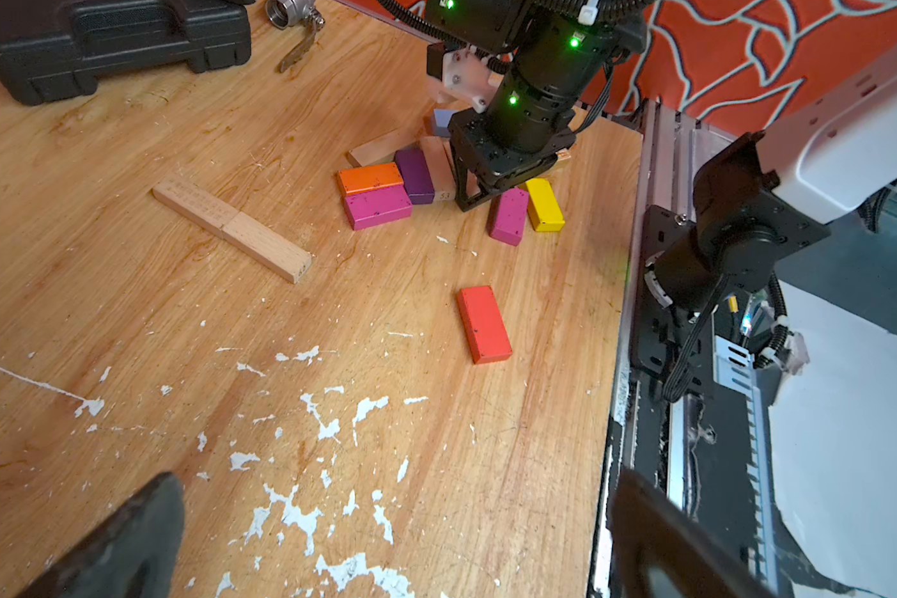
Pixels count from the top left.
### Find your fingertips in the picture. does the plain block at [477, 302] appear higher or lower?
Higher.

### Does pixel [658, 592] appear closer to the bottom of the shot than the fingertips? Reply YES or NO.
YES.

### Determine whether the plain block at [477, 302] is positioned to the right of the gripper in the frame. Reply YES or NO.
YES.

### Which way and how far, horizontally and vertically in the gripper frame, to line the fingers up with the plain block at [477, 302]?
Right by 6.9 centimetres, then down by 12.0 centimetres.

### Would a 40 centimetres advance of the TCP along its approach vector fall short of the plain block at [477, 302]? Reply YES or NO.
NO.

